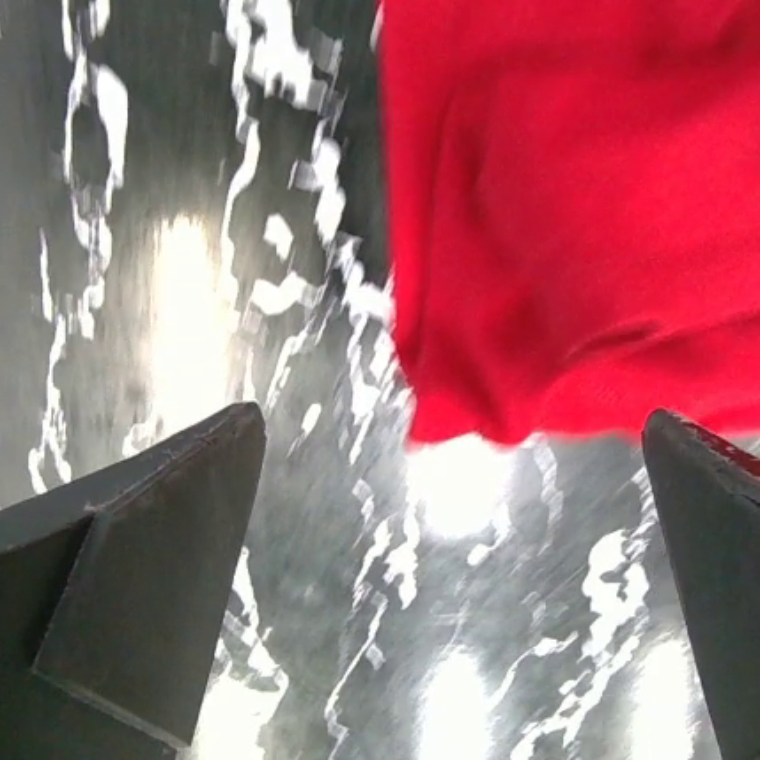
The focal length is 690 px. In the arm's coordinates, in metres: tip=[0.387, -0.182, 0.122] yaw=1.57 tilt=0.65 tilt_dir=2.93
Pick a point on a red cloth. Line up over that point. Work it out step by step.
Red cloth: pixel (670, 156)
Spot straight below the gripper: (412, 332)
Error right in the image ≈ 0.074 m
Error up in the image ≈ 0.060 m
Image right, in the arm's axes = (cos(yaw), sin(yaw)) = (cos(1.57), sin(1.57)) = (0.001, 1.000)
Image up, in the arm's axes = (-sin(yaw), cos(yaw)) = (-1.000, 0.001)
Move = error right · image right + error up · image up = 0.074 · (0.001, 1.000) + 0.060 · (-1.000, 0.001) = (-0.060, 0.074) m
Goal = tip + move = (0.387, -0.182) + (-0.060, 0.074) = (0.327, -0.108) m
Distance to move = √((-0.060)² + 0.074²) = 0.095 m
Lined up before moving (within 0.02 m)? 0.095 ≥ 0.02, so no
